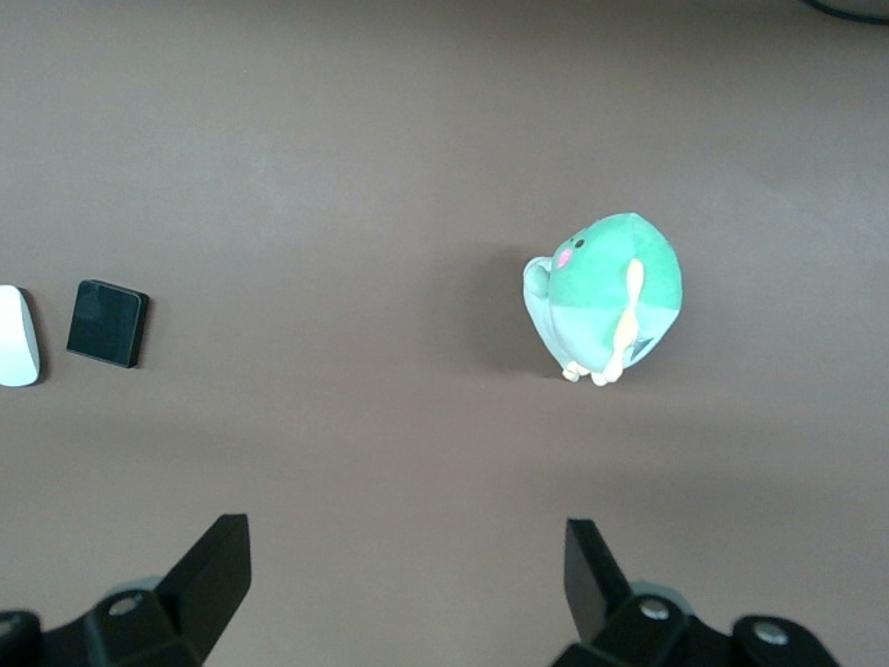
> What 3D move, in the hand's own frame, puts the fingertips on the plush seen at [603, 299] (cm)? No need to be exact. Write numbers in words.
Right thirteen centimetres; up six centimetres; forward twenty-four centimetres.
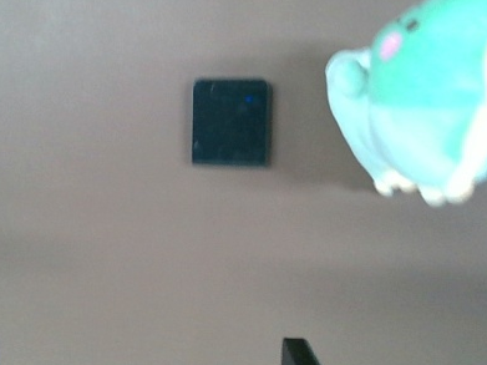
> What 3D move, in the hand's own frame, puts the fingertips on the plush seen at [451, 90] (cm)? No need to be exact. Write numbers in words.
Right seventeen centimetres; up nine centimetres; forward twelve centimetres.
